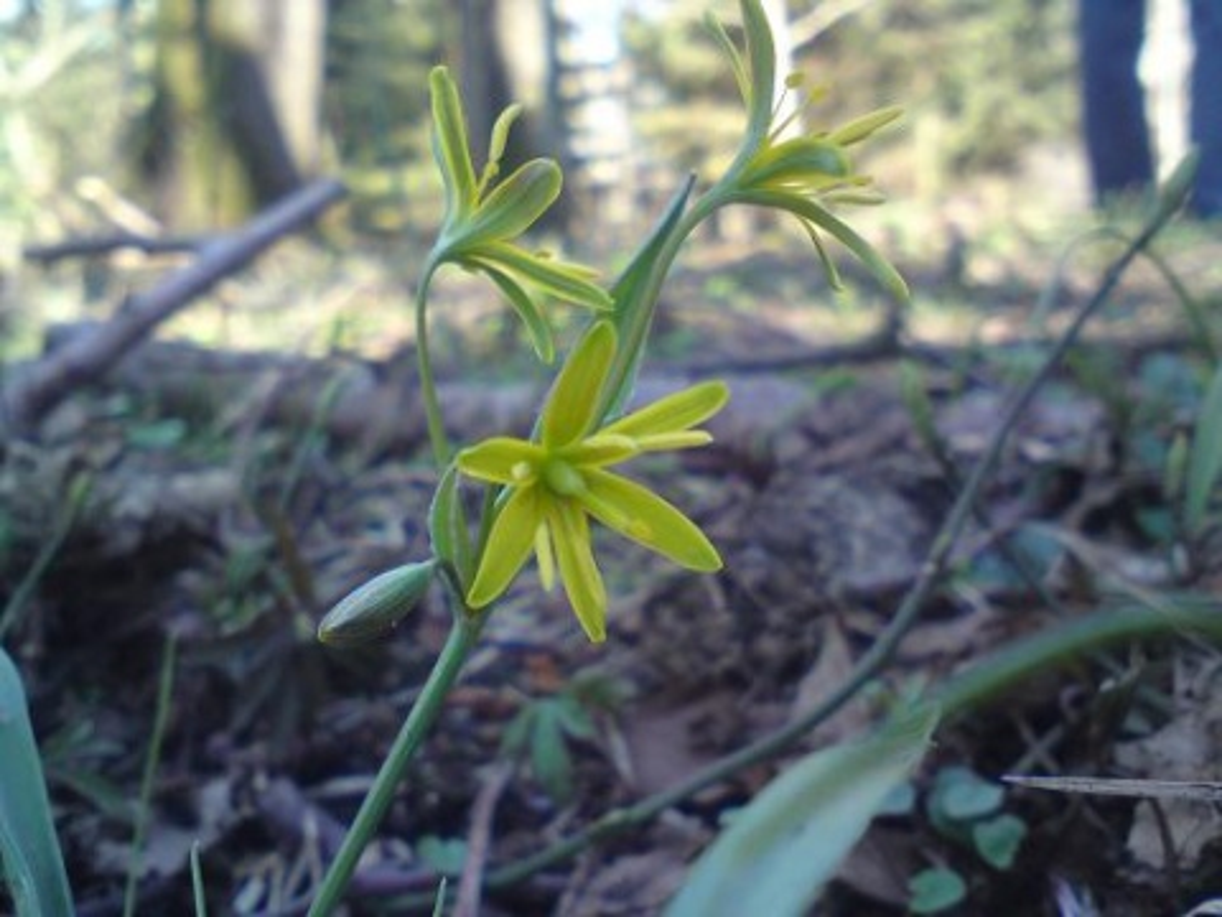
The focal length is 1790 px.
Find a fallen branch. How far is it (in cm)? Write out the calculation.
Pixel: (113, 245)
Edge pixels: (21, 253), (210, 240)
Apparent size = sqrt((210 - 21)^2 + (253 - 240)^2) = 189 px
Real size ≈ 13.1 cm
Distance = focal length * real size / apparent size = 1790 * 13.1 / 189 = 124.1 cm
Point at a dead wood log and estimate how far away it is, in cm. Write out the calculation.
Pixel: (385, 393)
Edge pixels: (49, 347), (790, 416)
Apparent size = sqrt((790 - 49)^2 + (416 - 347)^2) = 744 px
Real size ≈ 37.4 cm
Distance = focal length * real size / apparent size = 1790 * 37.4 / 744 = 90.0 cm
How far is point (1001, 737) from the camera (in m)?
0.527
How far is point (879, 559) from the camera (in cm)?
65.2
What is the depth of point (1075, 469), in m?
0.703
